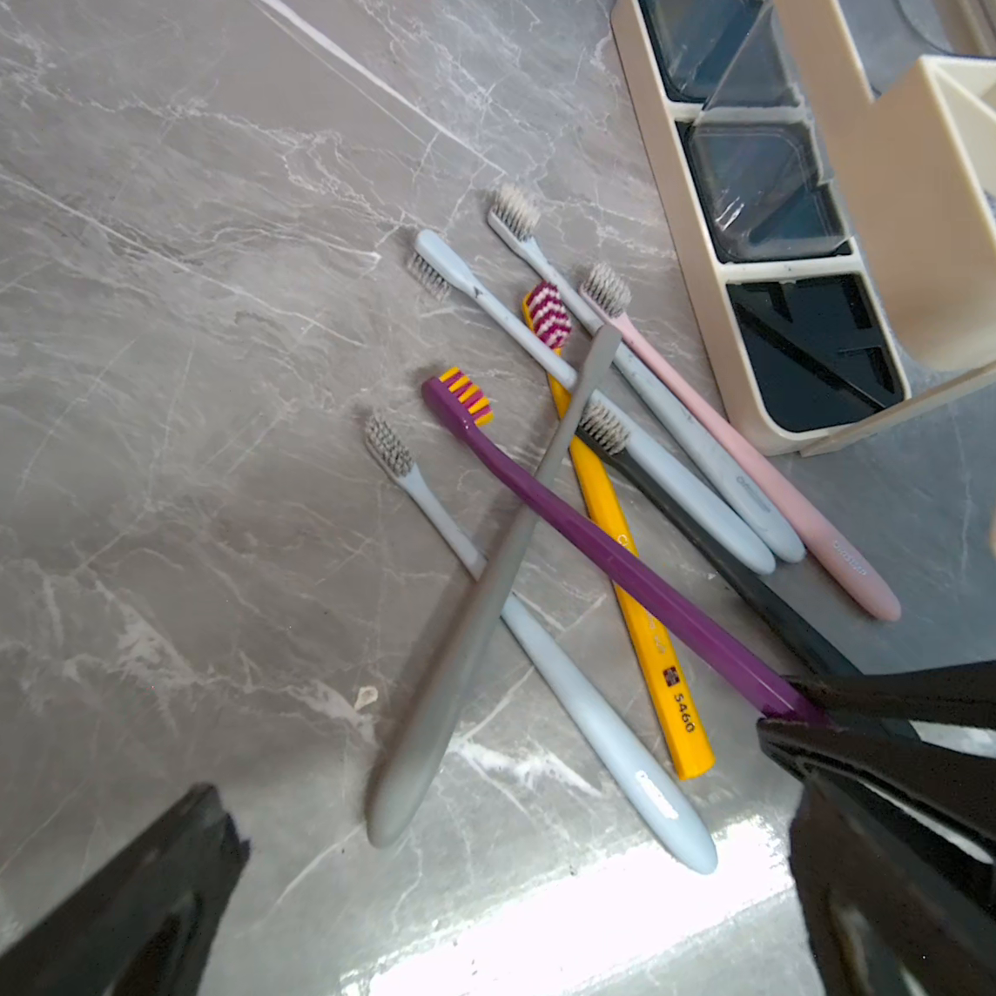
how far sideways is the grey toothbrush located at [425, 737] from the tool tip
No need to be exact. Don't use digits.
Twenty-nine millimetres to the left.
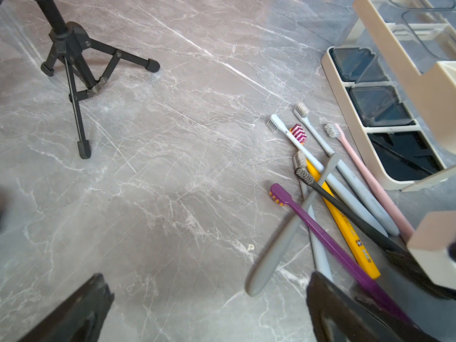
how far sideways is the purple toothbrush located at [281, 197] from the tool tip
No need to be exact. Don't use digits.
Eighty-four millimetres to the right.
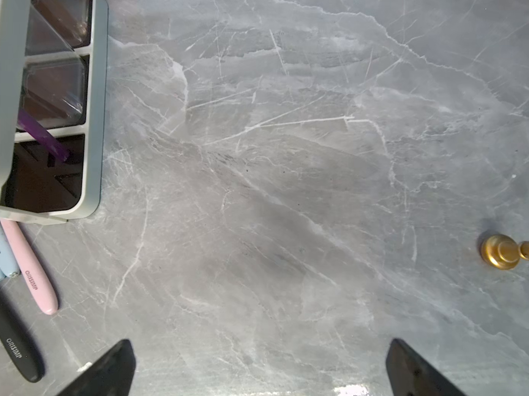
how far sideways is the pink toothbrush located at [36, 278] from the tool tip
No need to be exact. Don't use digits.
One hundred ninety-two millimetres to the left.
